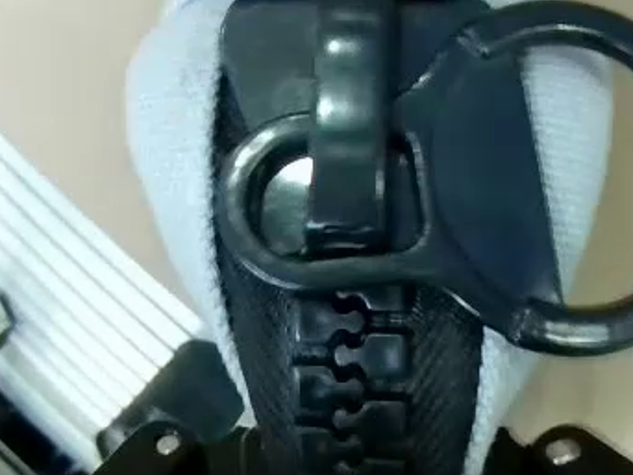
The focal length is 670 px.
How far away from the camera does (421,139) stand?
7.9 centimetres

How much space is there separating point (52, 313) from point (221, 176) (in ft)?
1.711

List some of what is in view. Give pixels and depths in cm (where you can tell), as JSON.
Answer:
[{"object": "pull ring", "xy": [622, 176]}, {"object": "black zipper", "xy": [343, 381], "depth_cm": 8.2}, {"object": "pouch", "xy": [367, 102], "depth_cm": 7.7}]

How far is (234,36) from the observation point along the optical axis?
0.088 meters

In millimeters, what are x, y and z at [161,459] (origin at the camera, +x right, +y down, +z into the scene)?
(-25, 35, 102)

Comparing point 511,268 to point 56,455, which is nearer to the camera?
point 511,268

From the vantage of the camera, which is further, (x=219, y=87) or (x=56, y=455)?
(x=56, y=455)

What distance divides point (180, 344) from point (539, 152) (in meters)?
0.438

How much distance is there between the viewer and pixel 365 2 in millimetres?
79

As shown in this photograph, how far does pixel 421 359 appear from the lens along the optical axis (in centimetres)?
8.2

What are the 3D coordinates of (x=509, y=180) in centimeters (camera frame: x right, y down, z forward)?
(2.4, -0.7, 8.0)

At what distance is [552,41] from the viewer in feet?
0.264

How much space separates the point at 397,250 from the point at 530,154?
0.069 feet

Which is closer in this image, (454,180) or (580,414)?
(454,180)

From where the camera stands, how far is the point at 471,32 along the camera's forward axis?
0.081 meters

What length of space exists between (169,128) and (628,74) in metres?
0.109

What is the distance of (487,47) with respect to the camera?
8.0cm

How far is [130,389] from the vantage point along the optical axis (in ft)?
1.832
